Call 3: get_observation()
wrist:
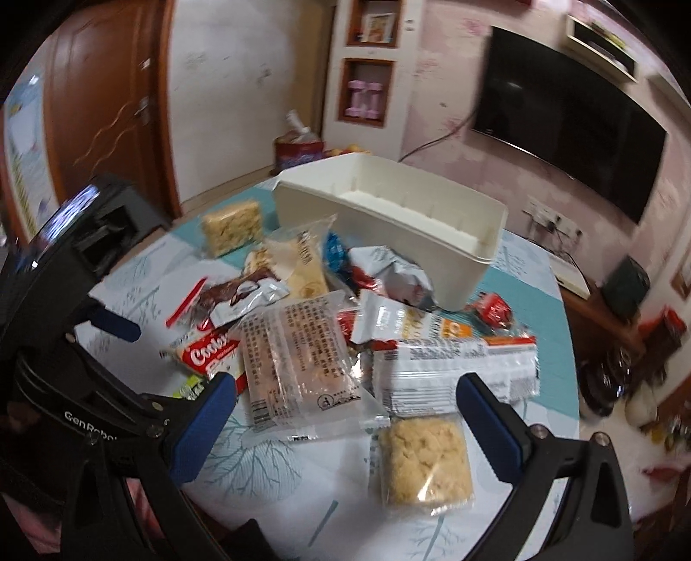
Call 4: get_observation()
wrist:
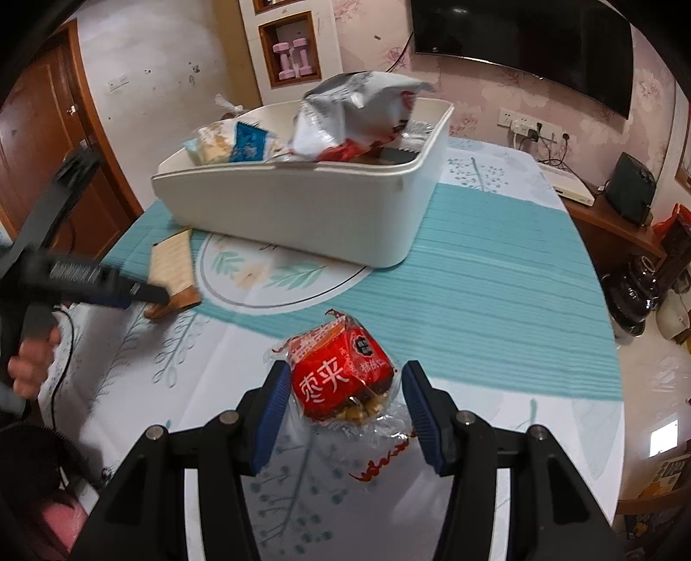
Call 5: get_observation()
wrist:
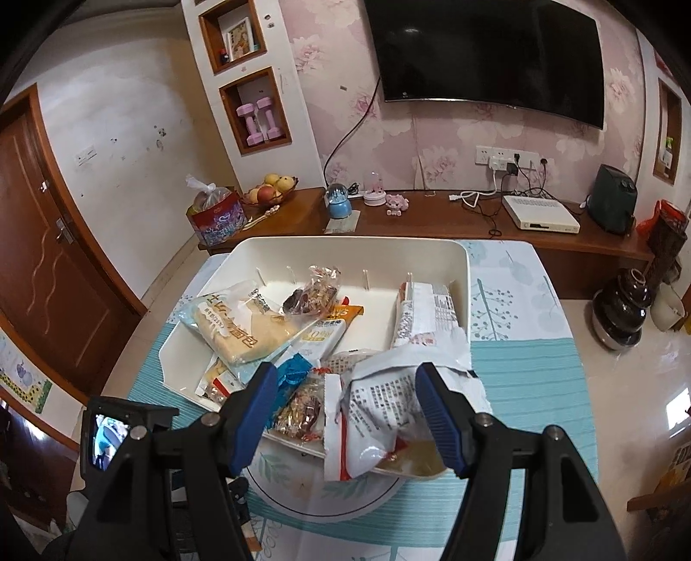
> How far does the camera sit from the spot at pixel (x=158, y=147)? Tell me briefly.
Roughly 1.499 m from the viewpoint.
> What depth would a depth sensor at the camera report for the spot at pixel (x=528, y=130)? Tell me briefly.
Depth: 0.800 m.
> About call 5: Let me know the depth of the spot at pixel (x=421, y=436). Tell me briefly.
Maybe 0.125 m.
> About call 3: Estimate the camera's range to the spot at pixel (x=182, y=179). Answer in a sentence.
The spot at pixel (x=182, y=179) sits about 1.610 m away.
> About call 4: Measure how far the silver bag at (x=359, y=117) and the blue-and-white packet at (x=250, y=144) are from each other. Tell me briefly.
About 0.137 m.
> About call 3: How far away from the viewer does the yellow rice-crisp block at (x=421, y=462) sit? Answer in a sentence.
I'd say 0.150 m.
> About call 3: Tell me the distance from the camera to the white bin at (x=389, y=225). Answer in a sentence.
The white bin at (x=389, y=225) sits about 0.270 m away.
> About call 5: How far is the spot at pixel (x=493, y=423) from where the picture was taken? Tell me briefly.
Looks like 0.067 m.
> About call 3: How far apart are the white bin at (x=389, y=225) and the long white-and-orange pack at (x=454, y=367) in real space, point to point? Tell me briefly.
Straight line: 0.159 m.
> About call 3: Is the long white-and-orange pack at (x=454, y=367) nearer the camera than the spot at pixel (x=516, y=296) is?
Yes.
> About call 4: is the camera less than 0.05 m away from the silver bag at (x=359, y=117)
No.
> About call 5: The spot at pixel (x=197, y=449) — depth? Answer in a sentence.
It's 0.057 m away.
